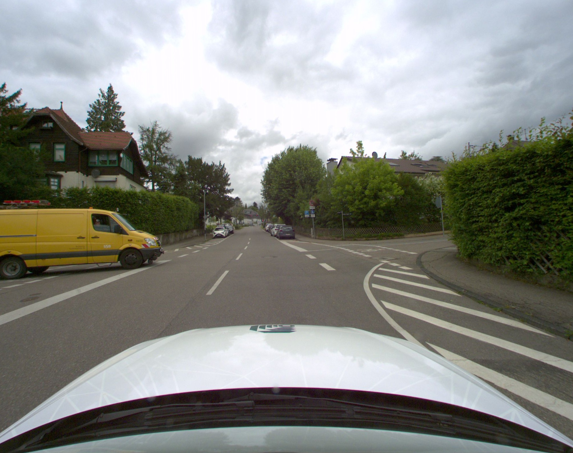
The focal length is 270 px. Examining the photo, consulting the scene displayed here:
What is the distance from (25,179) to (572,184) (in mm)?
22827

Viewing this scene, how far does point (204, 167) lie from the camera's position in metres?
39.1

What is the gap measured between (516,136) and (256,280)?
644cm

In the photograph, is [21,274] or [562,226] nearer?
[562,226]

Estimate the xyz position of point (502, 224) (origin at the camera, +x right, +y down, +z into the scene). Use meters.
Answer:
(5.06, -0.04, 6.85)

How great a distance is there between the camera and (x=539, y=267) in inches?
238

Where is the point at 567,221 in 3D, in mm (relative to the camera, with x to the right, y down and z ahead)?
(5053, -87, 5331)

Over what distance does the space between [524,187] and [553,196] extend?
62cm

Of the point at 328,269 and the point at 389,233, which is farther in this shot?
the point at 389,233

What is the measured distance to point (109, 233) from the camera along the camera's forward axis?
9687mm

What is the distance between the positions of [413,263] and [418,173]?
23.4 m

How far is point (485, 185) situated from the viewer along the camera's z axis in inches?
282

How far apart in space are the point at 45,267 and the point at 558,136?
14.3 meters

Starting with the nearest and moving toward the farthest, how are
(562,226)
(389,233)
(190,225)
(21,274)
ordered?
(562,226) → (21,274) → (389,233) → (190,225)

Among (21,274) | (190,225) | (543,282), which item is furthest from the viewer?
(190,225)

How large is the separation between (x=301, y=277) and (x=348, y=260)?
358 centimetres

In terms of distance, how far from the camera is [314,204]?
96.6 feet

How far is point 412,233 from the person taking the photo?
79.6ft

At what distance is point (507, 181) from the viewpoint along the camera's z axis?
6431mm

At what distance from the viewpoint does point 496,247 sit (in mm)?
7025

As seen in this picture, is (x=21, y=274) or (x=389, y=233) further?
(x=389, y=233)

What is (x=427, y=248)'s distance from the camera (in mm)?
13607

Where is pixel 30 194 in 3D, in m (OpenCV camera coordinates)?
(-16.27, -1.98, 16.28)
